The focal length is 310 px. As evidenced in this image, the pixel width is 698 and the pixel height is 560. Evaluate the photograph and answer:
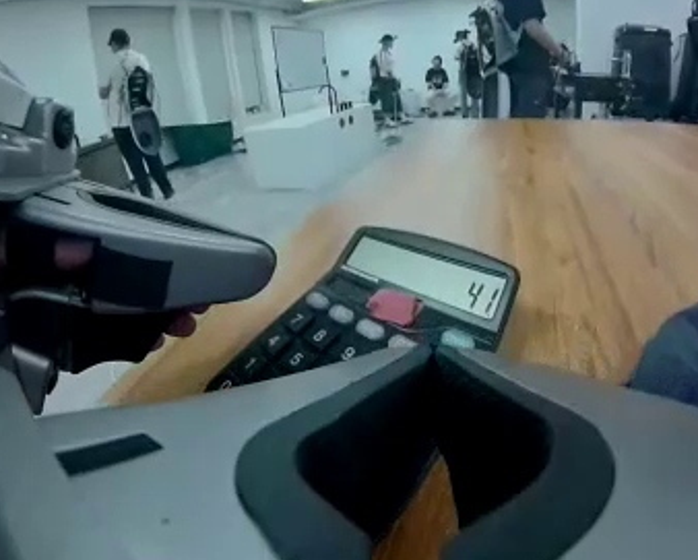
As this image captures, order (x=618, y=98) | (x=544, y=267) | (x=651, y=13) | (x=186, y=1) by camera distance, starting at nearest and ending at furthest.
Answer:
(x=544, y=267) → (x=618, y=98) → (x=651, y=13) → (x=186, y=1)

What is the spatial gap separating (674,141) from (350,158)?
3114mm

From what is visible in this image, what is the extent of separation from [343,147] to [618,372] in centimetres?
328.5

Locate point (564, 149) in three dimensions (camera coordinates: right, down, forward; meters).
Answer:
(0.369, -0.215, 0.418)

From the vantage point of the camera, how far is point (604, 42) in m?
1.67

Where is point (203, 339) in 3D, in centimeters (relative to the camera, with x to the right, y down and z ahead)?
(-10.1, 4.3, 22.4)

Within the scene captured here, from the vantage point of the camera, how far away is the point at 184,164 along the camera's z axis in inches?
186.03

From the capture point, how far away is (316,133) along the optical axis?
266.3 centimetres

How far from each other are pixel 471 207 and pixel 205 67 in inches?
253.59

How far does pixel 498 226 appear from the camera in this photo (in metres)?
0.27

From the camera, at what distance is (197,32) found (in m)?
4.42

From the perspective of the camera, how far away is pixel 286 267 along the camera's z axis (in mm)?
286

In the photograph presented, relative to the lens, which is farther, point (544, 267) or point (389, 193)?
point (389, 193)

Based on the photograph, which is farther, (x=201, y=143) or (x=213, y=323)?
(x=201, y=143)

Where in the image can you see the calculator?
(378, 298)

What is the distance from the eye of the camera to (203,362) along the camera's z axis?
20.6cm

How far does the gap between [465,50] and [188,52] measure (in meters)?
4.58

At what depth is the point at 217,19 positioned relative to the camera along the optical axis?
4.61 m
